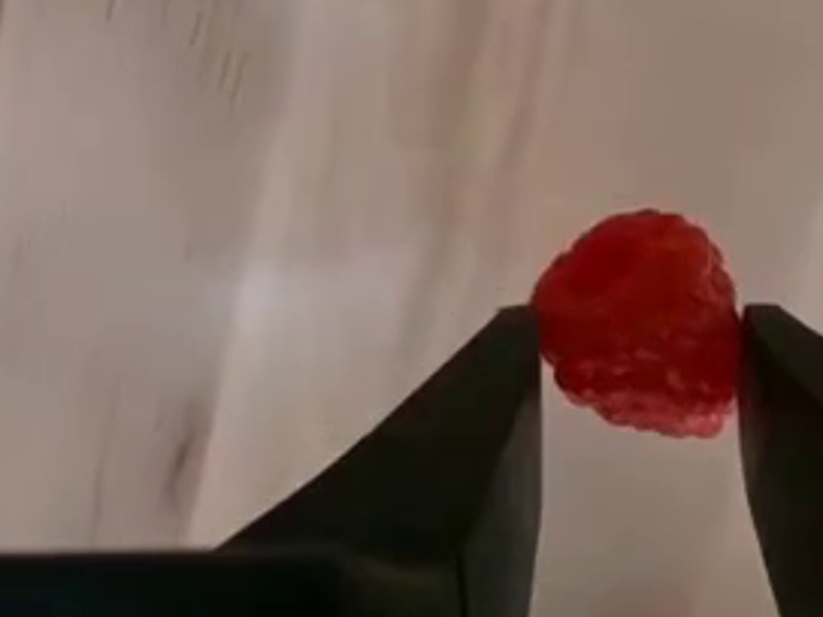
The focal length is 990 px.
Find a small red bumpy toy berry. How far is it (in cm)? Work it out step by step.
Location: (636, 303)
Opposite edges: (635, 213), (635, 427)
Size in pixels = 427 - 213 = 214 px
Actual size: about 2.4 cm
Depth = focal length * actual size / size in pixels = 990 * 2.4 / 214 = 11.1 cm
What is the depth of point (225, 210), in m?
0.161
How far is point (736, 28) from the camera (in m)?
0.161
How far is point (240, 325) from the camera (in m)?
0.164
